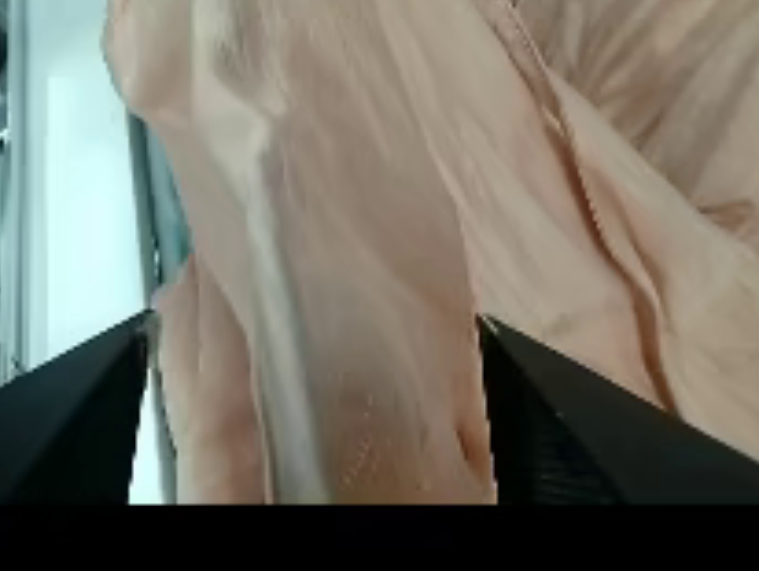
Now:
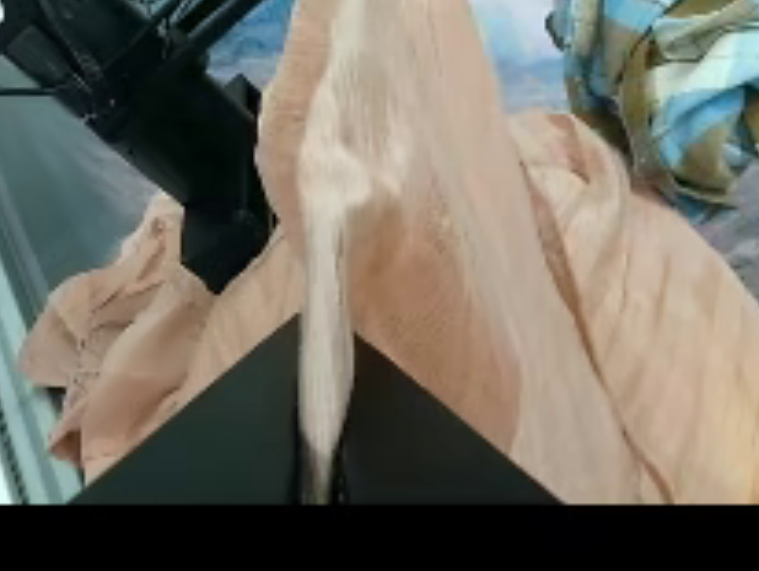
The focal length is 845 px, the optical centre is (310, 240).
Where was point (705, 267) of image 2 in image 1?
out of view
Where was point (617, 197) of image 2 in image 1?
out of view
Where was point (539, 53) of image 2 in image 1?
out of view
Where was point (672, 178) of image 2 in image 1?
out of view
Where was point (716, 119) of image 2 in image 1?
out of view
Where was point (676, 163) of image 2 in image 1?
out of view
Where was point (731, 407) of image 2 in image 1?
out of view
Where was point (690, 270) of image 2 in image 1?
out of view
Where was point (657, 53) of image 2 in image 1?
out of view
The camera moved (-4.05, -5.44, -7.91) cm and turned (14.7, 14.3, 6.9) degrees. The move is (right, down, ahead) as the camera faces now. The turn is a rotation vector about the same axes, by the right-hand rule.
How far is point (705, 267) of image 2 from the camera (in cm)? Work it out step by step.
Same point in image 1: out of view, so can't triangulate
Depth ≈ 48.7 cm
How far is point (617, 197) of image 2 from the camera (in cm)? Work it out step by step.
Same point in image 1: out of view, so can't triangulate
Depth ≈ 51.2 cm
